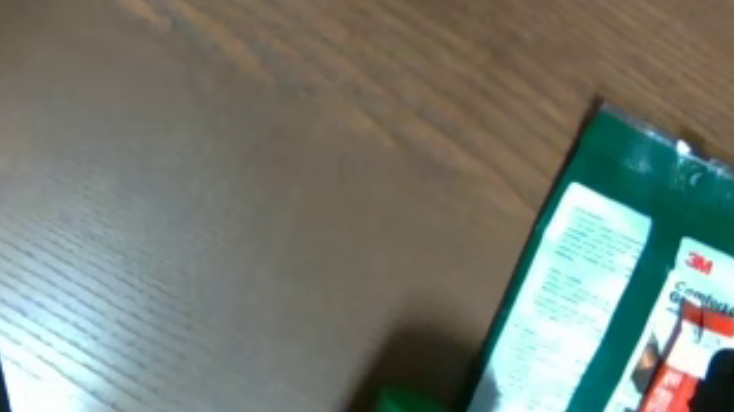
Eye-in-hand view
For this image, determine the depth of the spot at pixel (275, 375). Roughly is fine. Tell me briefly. 404 millimetres from the camera.
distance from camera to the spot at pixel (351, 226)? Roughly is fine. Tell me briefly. Its depth is about 401 millimetres.
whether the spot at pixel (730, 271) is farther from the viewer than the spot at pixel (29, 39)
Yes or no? Yes.
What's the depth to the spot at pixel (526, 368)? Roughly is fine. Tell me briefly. The camera is 413 millimetres from the spot at pixel (526, 368).
